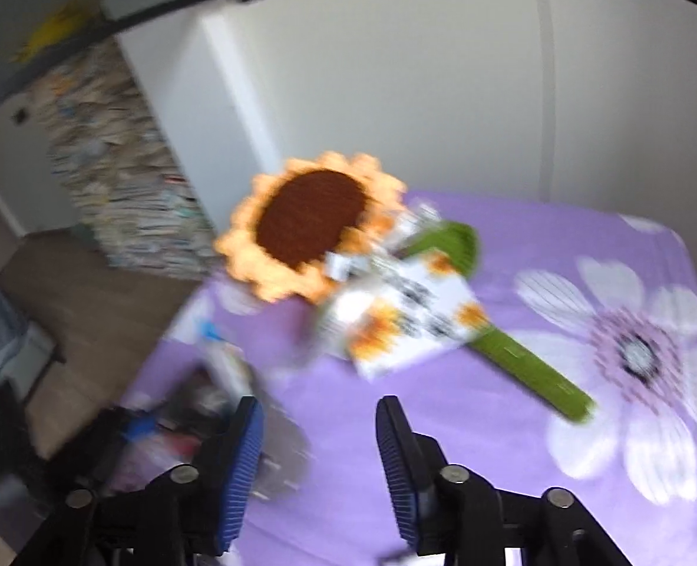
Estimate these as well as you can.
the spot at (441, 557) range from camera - 17.1 cm
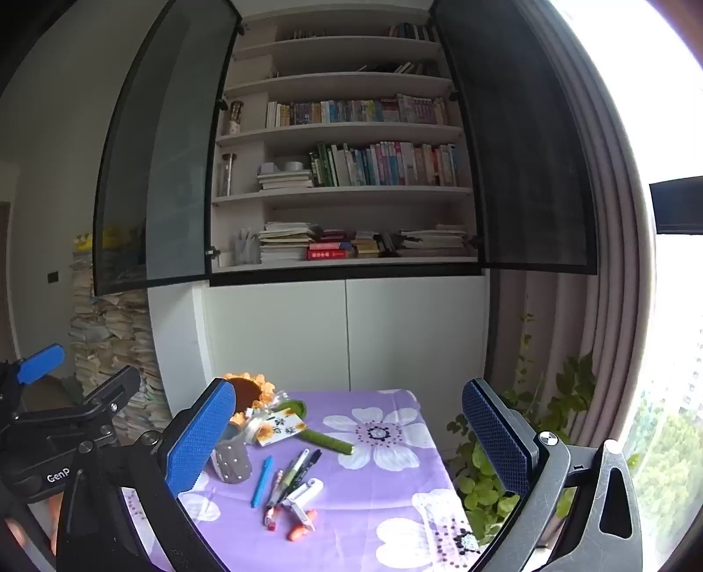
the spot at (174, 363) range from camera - 87.0 cm
